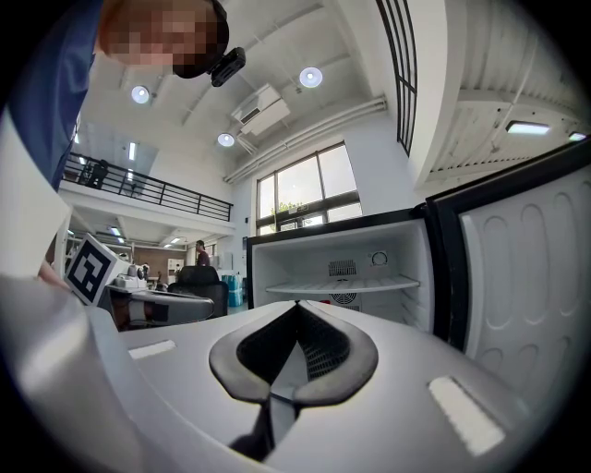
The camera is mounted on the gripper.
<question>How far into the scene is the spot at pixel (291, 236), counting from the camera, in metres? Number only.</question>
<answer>0.30</answer>
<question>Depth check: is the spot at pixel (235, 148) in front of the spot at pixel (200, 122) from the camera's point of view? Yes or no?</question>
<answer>No</answer>
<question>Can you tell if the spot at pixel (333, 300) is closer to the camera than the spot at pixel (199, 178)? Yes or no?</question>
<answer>Yes</answer>
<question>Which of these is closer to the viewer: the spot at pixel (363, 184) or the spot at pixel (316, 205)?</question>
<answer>spot at pixel (363, 184)</answer>
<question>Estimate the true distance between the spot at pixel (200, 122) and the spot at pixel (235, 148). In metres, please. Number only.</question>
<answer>1.56</answer>
